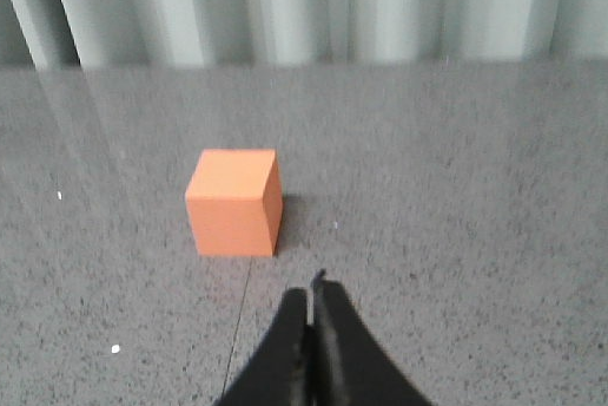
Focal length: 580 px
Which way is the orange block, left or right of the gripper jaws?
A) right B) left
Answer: B)
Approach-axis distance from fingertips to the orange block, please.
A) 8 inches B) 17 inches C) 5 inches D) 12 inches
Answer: D)
